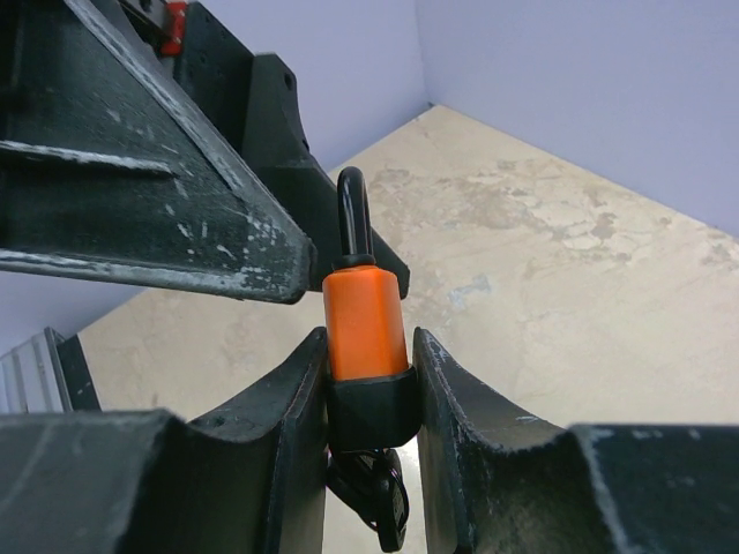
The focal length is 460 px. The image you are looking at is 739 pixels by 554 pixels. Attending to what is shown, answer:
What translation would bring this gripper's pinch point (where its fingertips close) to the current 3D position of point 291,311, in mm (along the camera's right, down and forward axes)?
(-111, 17, 440)

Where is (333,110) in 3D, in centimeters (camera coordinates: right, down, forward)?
(-7.5, -28.5, 74.2)

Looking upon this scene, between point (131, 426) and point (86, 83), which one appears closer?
point (131, 426)

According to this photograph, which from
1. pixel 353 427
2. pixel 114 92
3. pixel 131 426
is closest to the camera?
pixel 131 426

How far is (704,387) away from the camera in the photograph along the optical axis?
0.423 meters

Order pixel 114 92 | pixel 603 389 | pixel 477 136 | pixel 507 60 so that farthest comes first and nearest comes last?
pixel 477 136
pixel 507 60
pixel 603 389
pixel 114 92

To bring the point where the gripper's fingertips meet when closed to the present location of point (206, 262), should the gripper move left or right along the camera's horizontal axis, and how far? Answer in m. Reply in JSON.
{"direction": "left", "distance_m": 0.032}

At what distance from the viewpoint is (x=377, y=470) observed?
0.358 feet

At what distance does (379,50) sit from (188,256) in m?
0.746

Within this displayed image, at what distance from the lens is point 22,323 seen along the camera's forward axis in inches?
25.00

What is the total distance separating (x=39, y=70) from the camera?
9.9 centimetres

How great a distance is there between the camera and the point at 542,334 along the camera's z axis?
494 mm

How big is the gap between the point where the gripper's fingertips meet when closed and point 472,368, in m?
0.360

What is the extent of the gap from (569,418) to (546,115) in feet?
1.417

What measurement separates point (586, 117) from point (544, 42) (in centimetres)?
11.1

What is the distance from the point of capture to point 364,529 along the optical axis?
0.392 meters

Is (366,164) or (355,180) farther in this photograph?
(366,164)

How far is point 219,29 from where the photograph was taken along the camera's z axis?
176 millimetres

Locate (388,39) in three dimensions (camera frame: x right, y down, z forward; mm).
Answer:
(16, -398, 735)

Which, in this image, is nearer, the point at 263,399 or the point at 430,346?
the point at 263,399

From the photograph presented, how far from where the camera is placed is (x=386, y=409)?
98mm

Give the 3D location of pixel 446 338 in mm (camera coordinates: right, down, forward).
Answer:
(77, 62, 516)

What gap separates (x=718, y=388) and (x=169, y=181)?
1.647ft

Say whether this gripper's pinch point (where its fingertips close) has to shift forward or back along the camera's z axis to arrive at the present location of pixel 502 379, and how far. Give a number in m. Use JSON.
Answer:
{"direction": "forward", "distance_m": 0.322}

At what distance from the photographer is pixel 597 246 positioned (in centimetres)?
55.1

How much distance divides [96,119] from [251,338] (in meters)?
0.503
